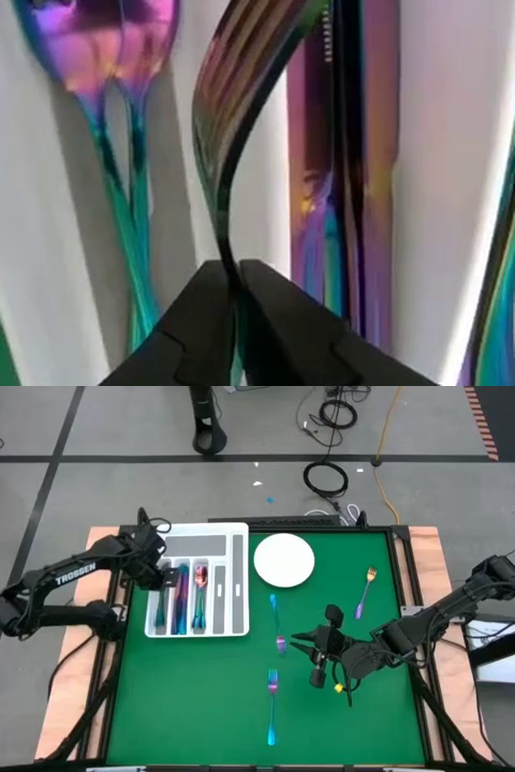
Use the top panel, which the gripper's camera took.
The spot at pixel <379, 262> sits deeper in the scene than the spot at pixel <88, 32>, by 0.043 meters.
Of the pair the spot at pixel <187, 380> and the spot at pixel <492, 373>, the one farther out is the spot at pixel <492, 373>.
In this image, the depth of the spot at pixel <144, 282> is roughly 0.156 meters.
Taking depth into account, the spot at pixel <103, 60> and the spot at pixel <379, 262> are 0.103 meters apart.
Of the two, the spot at pixel <103, 60> and the spot at pixel <209, 274>, the one nearest the camera is the spot at pixel <209, 274>.
